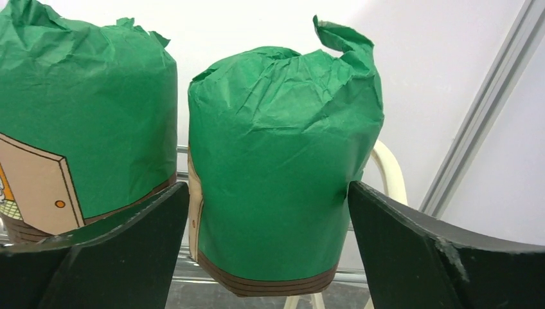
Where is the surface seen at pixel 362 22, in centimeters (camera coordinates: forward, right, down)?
(43.9, 14.6, -21.1)

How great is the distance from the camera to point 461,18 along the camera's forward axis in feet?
1.391

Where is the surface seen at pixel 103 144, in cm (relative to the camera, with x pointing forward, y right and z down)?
(15.1, -9.2, -0.6)

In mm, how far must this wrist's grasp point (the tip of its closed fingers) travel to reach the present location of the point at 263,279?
52

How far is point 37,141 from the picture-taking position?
13.3cm

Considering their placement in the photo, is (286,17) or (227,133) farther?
(286,17)

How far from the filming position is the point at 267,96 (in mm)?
126

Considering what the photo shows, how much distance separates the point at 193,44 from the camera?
0.476m

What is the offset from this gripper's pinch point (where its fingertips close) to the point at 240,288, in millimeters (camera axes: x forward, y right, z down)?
(7, -16, 58)

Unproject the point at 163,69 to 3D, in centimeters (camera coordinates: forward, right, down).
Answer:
(18.0, -7.0, -5.6)

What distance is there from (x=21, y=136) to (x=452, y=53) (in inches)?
21.32

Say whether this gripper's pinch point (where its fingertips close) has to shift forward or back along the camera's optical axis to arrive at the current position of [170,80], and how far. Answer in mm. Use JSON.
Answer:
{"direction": "forward", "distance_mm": 40}

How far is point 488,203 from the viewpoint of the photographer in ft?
1.404

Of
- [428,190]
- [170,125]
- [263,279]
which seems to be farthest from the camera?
[428,190]

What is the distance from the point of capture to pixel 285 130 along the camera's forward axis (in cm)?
12.0

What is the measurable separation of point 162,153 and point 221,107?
9.0cm

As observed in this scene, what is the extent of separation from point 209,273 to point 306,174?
8.8 centimetres

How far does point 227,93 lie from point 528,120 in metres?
0.460

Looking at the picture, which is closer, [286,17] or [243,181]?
[243,181]

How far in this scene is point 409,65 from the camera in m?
0.458

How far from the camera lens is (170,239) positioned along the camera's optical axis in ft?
0.390

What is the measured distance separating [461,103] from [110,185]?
1.766 ft

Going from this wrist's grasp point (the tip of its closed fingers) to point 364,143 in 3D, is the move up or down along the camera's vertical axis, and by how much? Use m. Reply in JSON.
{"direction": "up", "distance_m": 0.023}

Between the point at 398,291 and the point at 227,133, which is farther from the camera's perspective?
the point at 227,133

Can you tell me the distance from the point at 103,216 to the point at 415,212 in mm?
165

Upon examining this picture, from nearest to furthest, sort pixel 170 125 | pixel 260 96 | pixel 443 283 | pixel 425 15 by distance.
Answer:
pixel 443 283
pixel 260 96
pixel 170 125
pixel 425 15

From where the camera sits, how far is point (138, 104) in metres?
0.164
